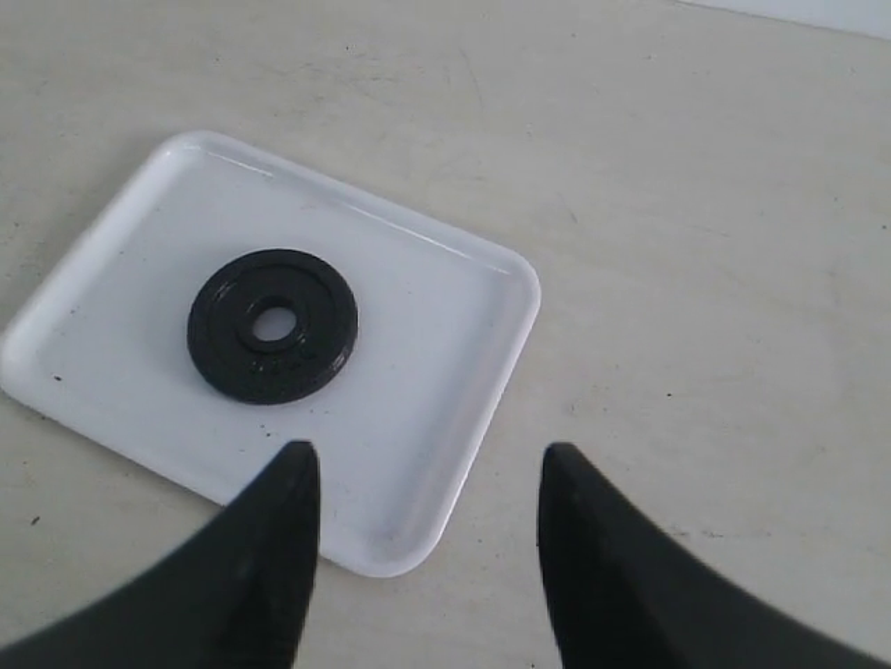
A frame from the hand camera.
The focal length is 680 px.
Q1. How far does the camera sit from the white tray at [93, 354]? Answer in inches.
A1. 15 inches

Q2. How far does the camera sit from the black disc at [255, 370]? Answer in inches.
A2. 14 inches

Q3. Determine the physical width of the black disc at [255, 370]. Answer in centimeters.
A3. 9 centimeters

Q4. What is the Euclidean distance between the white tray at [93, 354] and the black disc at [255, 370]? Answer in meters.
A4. 0.09 meters

